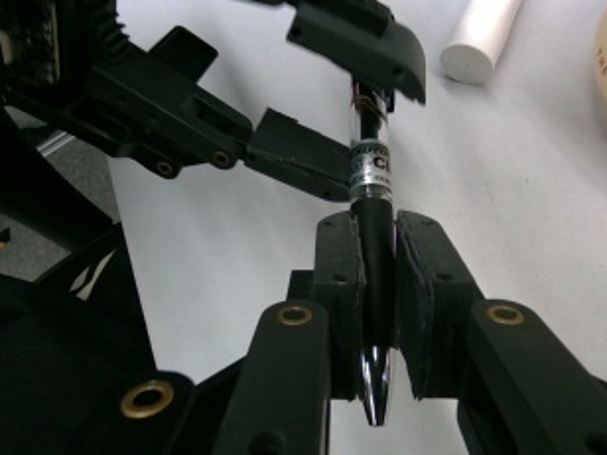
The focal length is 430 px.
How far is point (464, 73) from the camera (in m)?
0.197
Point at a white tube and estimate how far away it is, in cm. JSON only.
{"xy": [470, 54], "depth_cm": 18.6}
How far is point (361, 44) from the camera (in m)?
0.115
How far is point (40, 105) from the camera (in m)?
0.130
